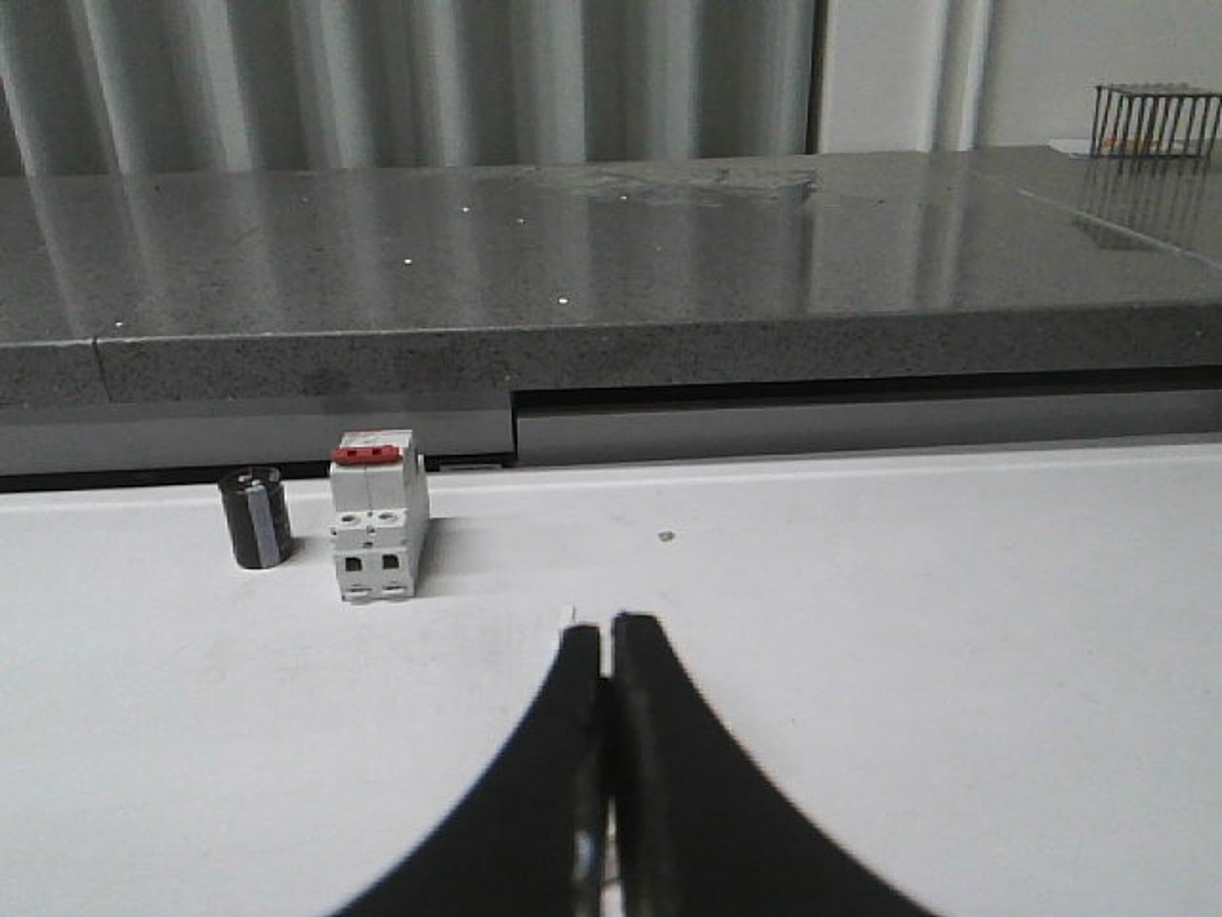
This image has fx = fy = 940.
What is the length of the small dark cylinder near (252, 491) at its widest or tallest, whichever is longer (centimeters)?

At full length, the small dark cylinder near (252, 491) measures close to 5.1 centimeters.

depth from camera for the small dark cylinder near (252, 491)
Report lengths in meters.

The small dark cylinder near (252, 491) lies at roughly 0.473 meters from the camera.

